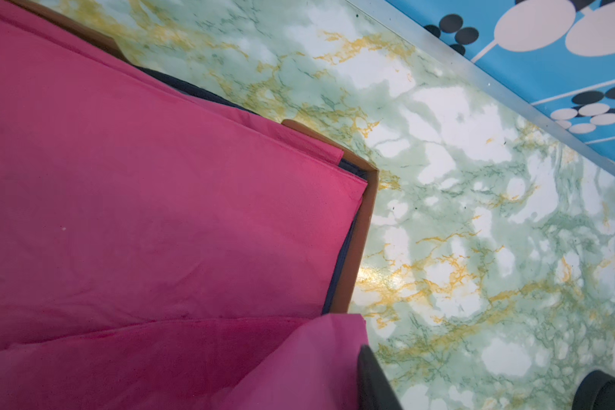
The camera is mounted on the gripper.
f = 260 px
Prompt: Going 3cm along the direction the fingers point: short of the pink tissue paper @ (122, 217) still? Answer yes or no.
Response: yes

Prompt: Tell me the sideways distance I'd have to cover to line up with the pink tissue paper @ (122, 217). I need it in centimeters.
Response: left 9.7

Prompt: Determine how far the end effector tips are from the flat cardboard tray @ (360, 245). I need it in centimeters. Number only.
Response: 7.3

Prompt: How far vertically does the pink tissue paper @ (122, 217) sit from the gripper's forward line, in the gripper's own frame (centimeters)?
Response: up 3.0

